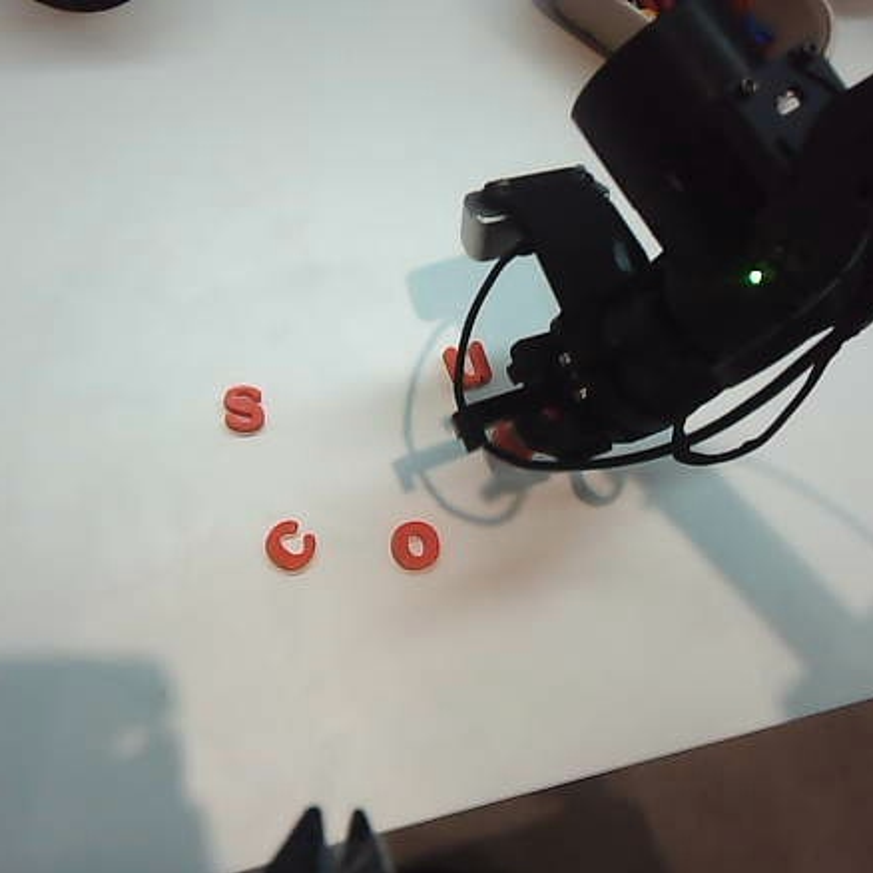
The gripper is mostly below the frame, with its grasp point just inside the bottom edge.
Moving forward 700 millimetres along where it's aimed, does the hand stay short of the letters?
nope
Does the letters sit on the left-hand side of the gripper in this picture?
yep
